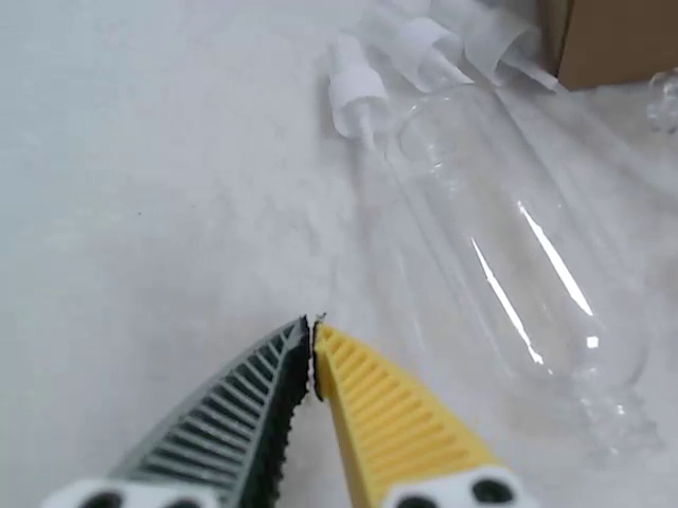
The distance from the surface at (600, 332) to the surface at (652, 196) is 0.048 metres.
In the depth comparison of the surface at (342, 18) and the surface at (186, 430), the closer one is the surface at (186, 430).
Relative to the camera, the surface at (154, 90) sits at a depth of 0.246 metres.
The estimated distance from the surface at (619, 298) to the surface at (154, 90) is 0.228 metres.
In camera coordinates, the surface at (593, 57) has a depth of 0.157 metres.
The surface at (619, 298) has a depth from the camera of 0.145 metres.
